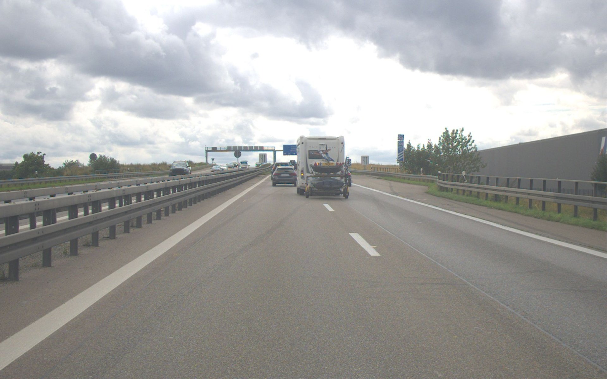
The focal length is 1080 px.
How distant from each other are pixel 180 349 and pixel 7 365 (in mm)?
1428

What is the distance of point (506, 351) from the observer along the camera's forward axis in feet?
29.4

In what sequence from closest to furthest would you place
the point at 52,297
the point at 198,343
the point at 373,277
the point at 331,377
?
the point at 331,377
the point at 198,343
the point at 52,297
the point at 373,277

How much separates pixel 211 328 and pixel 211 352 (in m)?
1.16

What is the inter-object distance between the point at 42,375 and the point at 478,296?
248 inches

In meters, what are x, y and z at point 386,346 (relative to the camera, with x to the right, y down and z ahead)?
(0.71, 1.35, 9.13)

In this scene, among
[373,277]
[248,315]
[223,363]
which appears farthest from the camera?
[373,277]

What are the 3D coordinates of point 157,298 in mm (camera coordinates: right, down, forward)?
(-1631, 1268, 12248)

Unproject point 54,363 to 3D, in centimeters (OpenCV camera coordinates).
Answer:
(-189, 136, 830)

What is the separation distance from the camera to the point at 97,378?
25.5 ft

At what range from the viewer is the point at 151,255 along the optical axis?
17.7 metres

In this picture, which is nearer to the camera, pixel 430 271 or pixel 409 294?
pixel 409 294

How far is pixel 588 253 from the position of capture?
19.0 m

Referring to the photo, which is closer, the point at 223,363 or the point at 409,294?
the point at 223,363

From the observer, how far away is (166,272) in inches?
599

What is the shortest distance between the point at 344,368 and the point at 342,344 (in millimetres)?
1028

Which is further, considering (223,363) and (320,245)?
(320,245)

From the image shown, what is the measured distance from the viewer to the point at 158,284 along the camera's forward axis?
13.6m

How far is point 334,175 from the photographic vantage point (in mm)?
48333

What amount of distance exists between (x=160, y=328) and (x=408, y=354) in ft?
8.11

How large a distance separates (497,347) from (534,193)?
97.6 ft

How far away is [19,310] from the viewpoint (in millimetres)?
11292

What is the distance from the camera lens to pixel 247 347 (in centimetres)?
916
